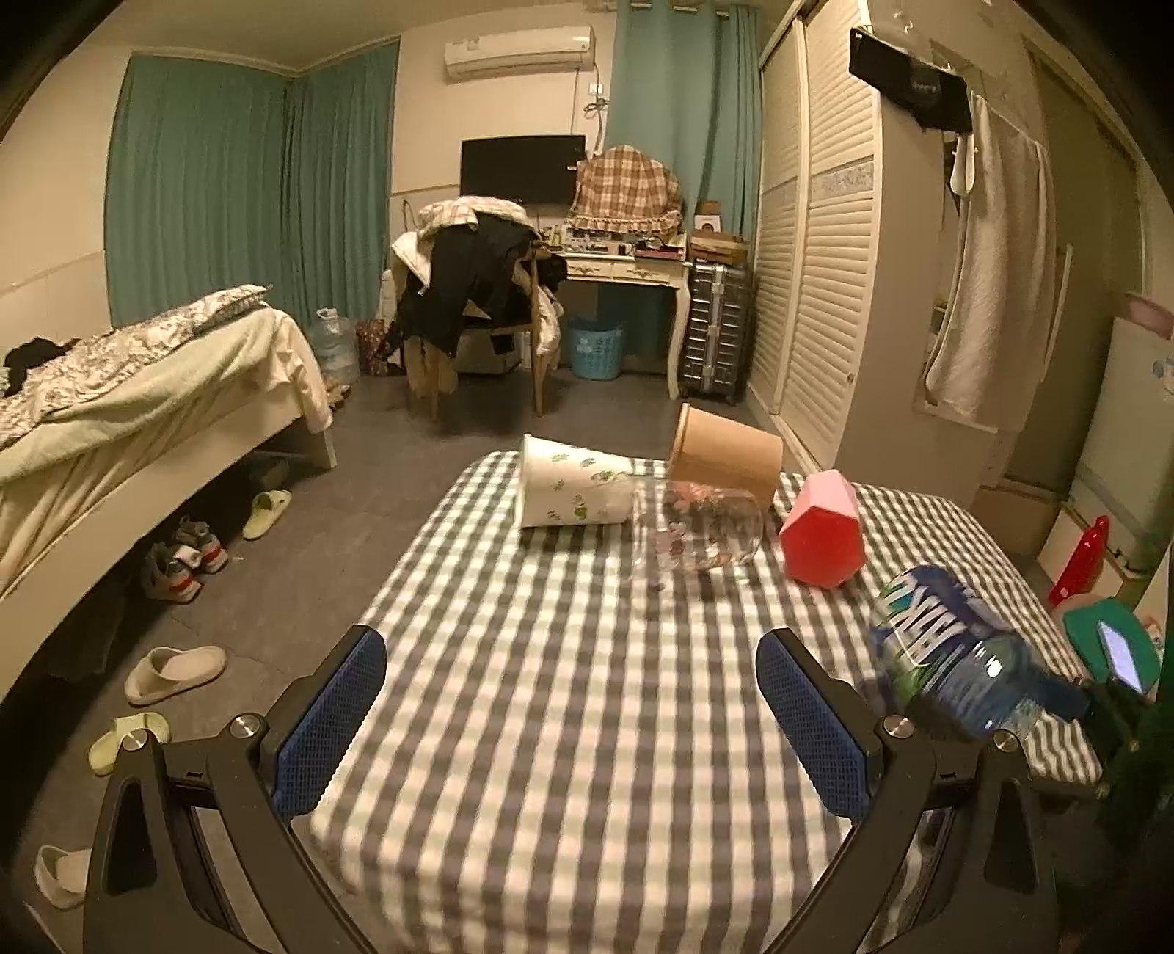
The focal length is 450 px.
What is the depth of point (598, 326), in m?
2.322
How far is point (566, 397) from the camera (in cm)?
214.0
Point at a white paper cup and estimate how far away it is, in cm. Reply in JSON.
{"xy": [572, 492], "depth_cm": 31.5}
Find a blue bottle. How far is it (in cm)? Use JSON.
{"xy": [946, 652], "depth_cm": 13.7}
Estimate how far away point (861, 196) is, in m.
0.880
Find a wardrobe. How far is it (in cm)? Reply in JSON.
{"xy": [829, 279], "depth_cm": 119.2}
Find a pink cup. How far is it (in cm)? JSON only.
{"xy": [822, 529], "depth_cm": 27.4}
